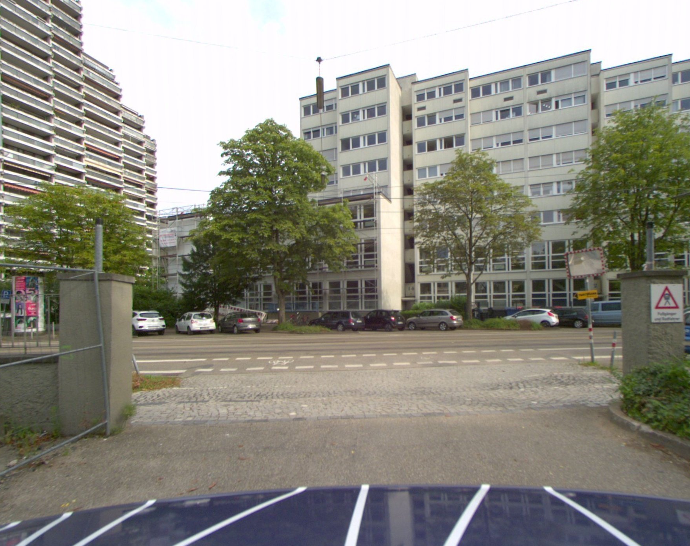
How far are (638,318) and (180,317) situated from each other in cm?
2987

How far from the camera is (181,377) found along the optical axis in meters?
9.91

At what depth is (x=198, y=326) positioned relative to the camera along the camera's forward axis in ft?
75.5

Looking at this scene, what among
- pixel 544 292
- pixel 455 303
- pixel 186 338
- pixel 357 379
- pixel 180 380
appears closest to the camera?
pixel 357 379

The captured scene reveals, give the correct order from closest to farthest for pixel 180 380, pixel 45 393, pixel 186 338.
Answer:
pixel 45 393
pixel 180 380
pixel 186 338

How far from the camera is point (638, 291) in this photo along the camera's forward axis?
15.5 feet

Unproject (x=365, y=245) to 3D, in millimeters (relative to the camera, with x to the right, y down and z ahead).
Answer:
(2146, -2665, 36154)

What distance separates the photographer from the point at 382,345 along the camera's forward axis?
1520 centimetres

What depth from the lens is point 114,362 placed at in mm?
4480

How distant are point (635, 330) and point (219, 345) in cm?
1585

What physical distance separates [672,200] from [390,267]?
2207 cm

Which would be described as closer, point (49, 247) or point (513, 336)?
point (513, 336)

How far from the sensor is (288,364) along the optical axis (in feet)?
36.6

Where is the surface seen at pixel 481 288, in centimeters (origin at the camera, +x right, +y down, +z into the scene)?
(1625, 188, 4109)

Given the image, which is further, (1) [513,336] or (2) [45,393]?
(1) [513,336]

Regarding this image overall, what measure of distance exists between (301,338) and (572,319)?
62.8 feet

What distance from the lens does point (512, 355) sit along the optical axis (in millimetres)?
11336

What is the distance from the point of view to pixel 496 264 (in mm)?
36284

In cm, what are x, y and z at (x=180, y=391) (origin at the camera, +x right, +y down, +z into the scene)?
(-371, 268, 806)

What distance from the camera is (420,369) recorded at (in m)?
9.91

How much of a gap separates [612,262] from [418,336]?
21633mm

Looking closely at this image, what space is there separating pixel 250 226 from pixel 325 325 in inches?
326

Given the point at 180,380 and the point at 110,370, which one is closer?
the point at 110,370
